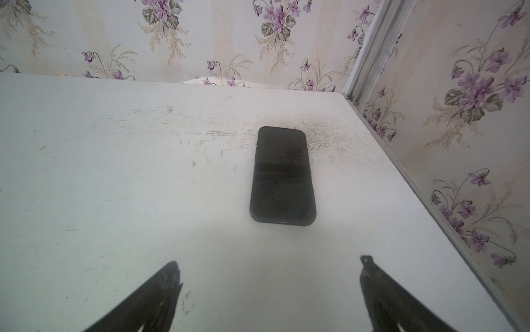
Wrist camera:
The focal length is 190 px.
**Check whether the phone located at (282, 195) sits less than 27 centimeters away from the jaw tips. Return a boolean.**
true

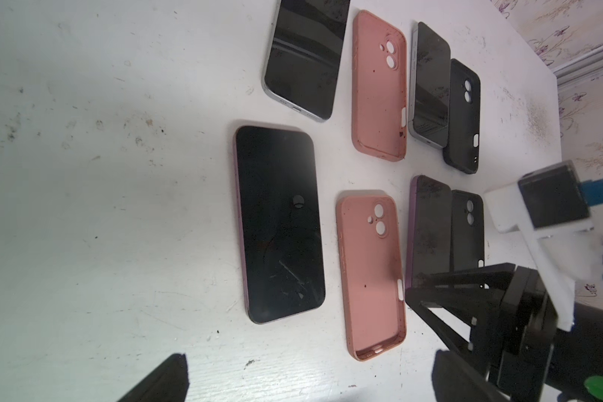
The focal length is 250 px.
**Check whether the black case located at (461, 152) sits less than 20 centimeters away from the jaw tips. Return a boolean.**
false

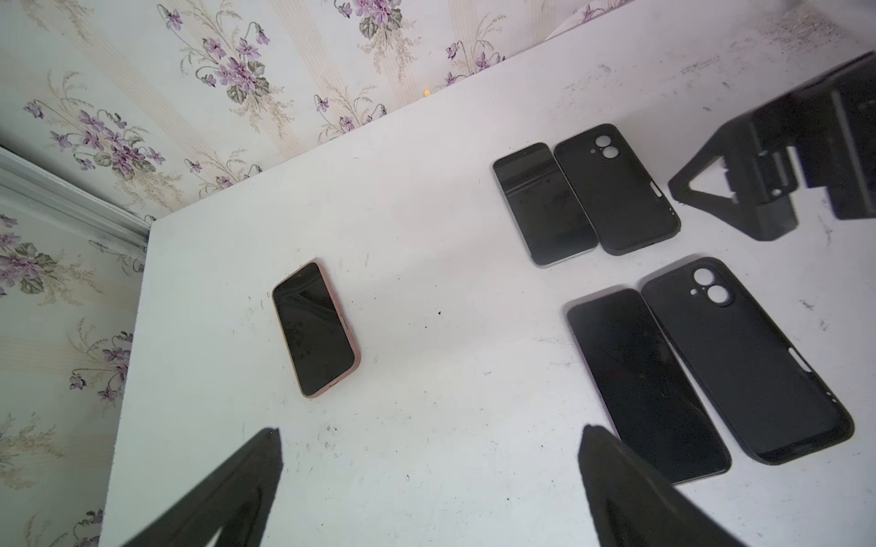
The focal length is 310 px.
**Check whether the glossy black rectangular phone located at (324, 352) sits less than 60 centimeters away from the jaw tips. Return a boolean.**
true

